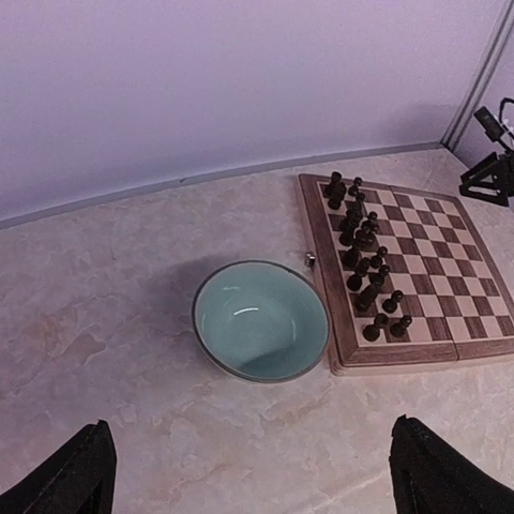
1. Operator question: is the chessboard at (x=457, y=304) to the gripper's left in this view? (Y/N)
N.
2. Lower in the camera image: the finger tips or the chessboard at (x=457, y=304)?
The finger tips.
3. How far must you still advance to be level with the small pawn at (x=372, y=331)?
22.6 cm.
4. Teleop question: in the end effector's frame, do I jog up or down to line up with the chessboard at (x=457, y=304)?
Down.
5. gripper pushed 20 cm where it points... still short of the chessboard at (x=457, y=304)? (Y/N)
Y.
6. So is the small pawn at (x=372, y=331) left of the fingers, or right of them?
Right.
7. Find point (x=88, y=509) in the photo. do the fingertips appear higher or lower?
Higher.
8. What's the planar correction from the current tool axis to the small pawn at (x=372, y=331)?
Right: 12.5 cm, down: 13.6 cm.
